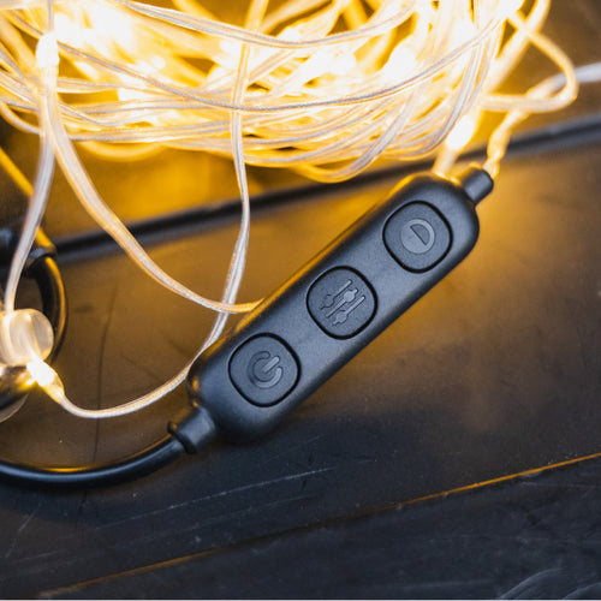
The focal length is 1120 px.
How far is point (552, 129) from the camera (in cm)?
23.9
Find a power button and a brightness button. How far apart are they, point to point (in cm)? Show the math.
Power button: pixel (263, 369), depth ≈ 19.9 cm
Brightness button: pixel (417, 237), depth ≈ 20.8 cm
Gap across the image ≈ 3.7 cm
Depth gap = 20.8 - 19.9 = 0.9 cm
Straight-line distance = √(gap across the image² + depth gap²) = √(3.7² + 0.9²) = 3.8 cm
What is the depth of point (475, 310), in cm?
22.1
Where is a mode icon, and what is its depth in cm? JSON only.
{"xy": [341, 302], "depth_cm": 20.4}
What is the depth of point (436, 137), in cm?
22.2
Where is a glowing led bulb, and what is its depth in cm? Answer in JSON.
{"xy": [460, 134], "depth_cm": 22.3}
